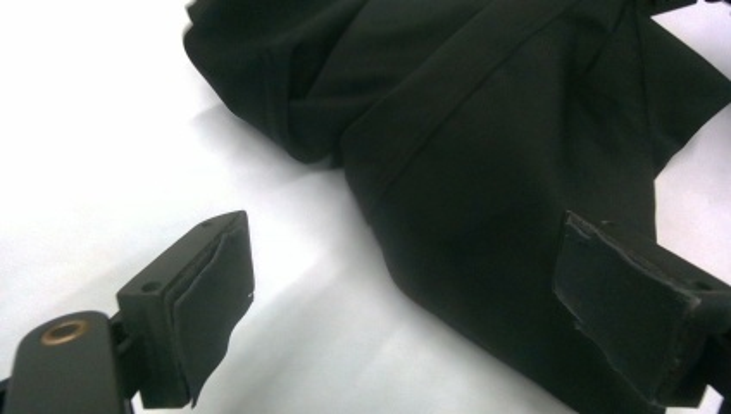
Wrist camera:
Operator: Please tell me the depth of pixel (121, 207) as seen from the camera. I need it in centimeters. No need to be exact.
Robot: 14
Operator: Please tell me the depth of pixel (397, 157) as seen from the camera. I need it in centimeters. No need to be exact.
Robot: 13
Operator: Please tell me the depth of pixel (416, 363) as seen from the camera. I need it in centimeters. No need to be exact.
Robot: 13
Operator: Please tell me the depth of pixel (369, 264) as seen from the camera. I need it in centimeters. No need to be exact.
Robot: 15
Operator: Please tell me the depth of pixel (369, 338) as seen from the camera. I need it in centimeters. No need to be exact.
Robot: 13
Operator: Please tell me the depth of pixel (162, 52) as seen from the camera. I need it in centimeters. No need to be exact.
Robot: 19
